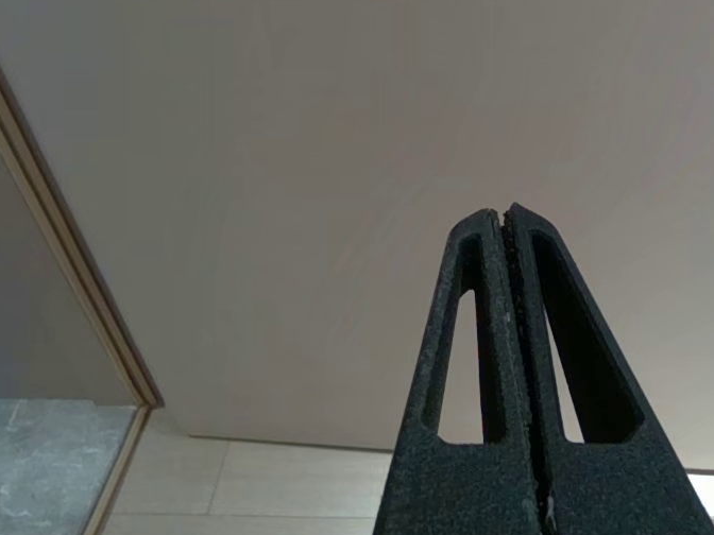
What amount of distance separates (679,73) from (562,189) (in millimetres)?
145

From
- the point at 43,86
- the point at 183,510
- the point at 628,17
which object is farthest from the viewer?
the point at 183,510

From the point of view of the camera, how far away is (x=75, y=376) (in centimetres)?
103.3

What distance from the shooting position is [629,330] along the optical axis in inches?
28.43

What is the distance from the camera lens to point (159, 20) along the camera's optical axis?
601mm

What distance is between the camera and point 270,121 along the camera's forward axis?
64.3 centimetres

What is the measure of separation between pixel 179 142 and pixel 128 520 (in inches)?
21.15

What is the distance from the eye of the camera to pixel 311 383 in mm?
892

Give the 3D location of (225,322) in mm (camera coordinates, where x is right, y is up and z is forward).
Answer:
(-153, -65, 844)

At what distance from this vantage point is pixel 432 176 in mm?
647

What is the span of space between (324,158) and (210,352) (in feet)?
1.131

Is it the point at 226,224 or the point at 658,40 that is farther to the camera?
the point at 226,224

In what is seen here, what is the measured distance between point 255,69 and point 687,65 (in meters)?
0.361

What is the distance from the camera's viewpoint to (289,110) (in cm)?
63.2

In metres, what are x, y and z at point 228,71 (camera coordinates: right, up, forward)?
(-0.110, 0.171, 0.619)

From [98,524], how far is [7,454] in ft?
0.643

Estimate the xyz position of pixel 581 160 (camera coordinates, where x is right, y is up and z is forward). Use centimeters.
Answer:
(20.1, 9.6, 60.1)

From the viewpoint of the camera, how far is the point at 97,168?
0.724 metres

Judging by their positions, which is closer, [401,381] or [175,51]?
[175,51]

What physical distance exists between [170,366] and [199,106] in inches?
15.78

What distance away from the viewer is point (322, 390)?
895 mm

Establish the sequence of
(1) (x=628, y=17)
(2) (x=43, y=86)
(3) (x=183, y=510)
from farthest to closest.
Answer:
(3) (x=183, y=510) > (2) (x=43, y=86) > (1) (x=628, y=17)
